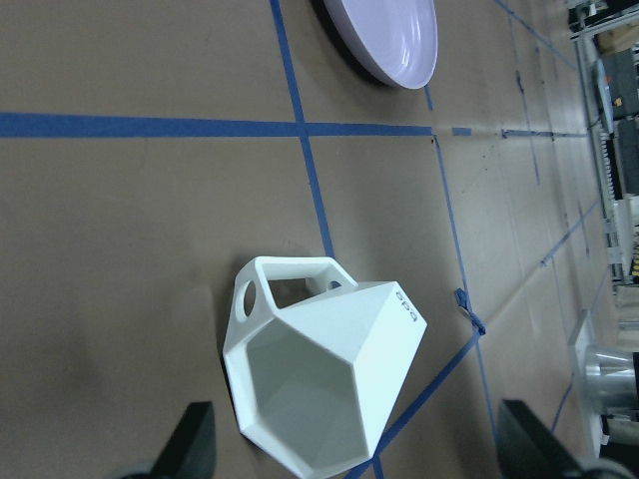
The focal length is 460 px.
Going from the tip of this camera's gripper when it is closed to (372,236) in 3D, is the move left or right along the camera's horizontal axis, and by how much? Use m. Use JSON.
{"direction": "right", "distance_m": 0.028}

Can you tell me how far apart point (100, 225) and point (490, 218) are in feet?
1.775

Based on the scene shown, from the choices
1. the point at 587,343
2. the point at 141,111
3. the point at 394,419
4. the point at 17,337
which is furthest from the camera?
the point at 587,343

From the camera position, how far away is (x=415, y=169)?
1.504 ft

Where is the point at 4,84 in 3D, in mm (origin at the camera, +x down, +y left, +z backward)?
(-58, 120, -173)

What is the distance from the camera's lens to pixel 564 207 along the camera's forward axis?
1110 millimetres

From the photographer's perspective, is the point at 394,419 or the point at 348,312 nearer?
the point at 348,312

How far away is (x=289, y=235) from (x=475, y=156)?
407mm

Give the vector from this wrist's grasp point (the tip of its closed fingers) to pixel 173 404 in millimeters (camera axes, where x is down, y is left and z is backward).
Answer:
(17, 81, -50)

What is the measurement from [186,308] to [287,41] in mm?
198

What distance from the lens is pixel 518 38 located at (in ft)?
3.112

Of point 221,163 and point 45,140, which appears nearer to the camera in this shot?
point 45,140

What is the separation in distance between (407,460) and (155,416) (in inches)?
9.48

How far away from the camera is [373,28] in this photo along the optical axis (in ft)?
1.348

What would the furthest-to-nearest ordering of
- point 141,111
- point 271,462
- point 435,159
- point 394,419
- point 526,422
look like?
1. point 435,159
2. point 394,419
3. point 271,462
4. point 141,111
5. point 526,422

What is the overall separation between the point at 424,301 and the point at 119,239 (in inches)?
11.88

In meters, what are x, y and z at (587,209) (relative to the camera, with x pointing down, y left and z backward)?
(-0.093, -0.821, -1.436)

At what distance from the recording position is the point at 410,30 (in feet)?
1.536

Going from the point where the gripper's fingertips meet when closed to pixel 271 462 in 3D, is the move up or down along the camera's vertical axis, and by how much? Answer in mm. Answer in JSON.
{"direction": "down", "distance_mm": 64}

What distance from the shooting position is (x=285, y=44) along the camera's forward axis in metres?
0.315

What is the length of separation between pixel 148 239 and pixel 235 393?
8.9 centimetres

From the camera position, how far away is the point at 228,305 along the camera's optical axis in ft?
0.802

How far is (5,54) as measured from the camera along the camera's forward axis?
0.175 metres

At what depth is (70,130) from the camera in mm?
191

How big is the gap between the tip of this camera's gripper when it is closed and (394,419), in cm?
22.5

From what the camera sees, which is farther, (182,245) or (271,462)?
(271,462)

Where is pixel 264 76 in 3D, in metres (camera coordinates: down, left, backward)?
(-0.103, 0.038, -0.293)
